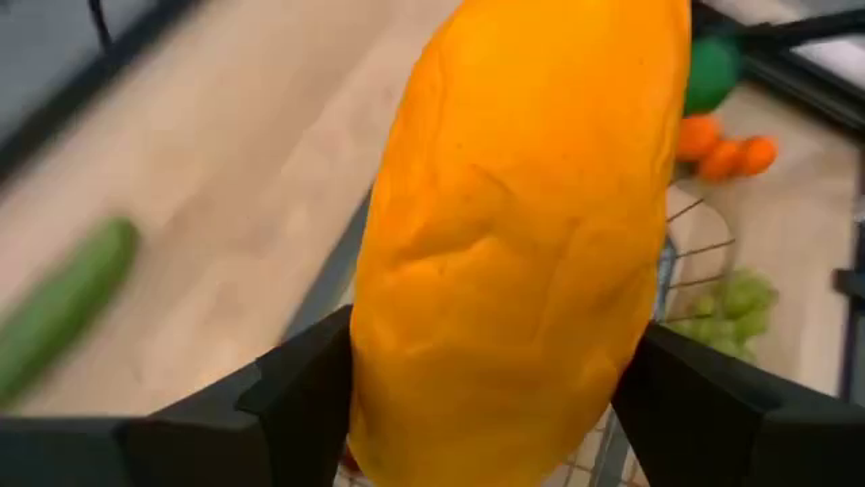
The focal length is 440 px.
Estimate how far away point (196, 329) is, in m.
0.328
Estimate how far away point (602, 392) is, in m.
0.080
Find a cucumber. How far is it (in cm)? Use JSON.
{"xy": [64, 302], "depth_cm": 28.9}
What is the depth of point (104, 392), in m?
0.304
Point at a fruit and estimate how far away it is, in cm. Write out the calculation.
Position in the image: (700, 127)
Edge pixels: (696, 160), (703, 115)
Span in pixels = sqrt((703 - 696)^2 + (160 - 115)^2) = 46 px
Actual span ≈ 4.5 cm
Distance = focal length * actual span / span in pixels = 440 * 4.5 / 46 = 43.0 cm
